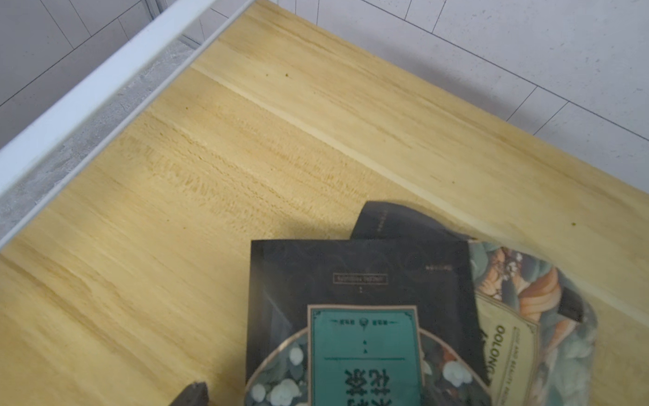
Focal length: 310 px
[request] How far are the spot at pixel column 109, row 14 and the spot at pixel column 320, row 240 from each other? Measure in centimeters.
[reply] 67.3cm.
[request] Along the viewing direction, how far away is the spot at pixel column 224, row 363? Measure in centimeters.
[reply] 9.9cm.
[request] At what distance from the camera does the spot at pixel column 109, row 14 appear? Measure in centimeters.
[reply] 55.8cm.
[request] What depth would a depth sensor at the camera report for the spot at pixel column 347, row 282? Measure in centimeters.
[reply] 10.5cm.
